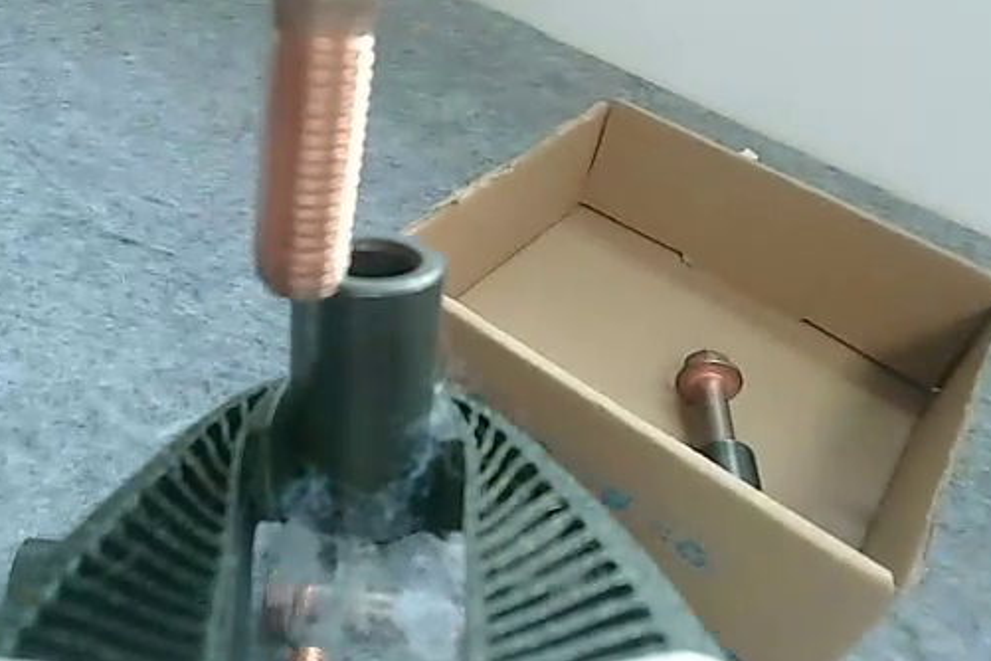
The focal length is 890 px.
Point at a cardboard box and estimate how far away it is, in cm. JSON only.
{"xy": [631, 246], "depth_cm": 36.4}
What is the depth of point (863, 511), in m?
0.272
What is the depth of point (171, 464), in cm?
10.2
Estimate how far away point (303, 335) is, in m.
0.104
